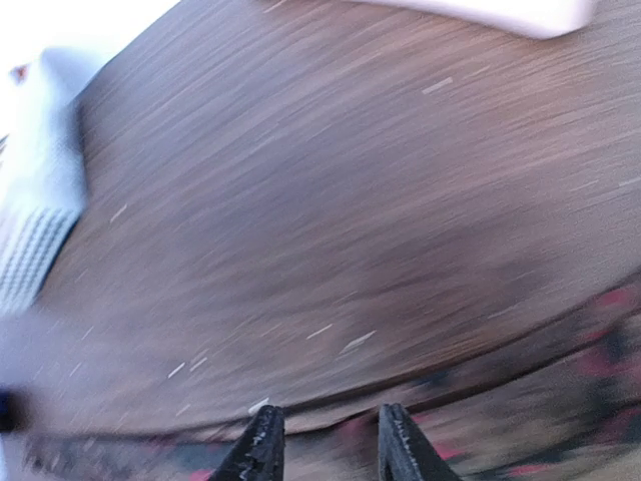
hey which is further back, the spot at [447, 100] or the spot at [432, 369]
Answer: the spot at [447, 100]
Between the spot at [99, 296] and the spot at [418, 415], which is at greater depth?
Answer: the spot at [99, 296]
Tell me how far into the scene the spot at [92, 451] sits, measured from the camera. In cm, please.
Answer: about 21.7 centimetres
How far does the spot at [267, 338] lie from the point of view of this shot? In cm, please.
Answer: about 17.2 centimetres
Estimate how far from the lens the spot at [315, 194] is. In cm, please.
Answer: about 18.0 centimetres
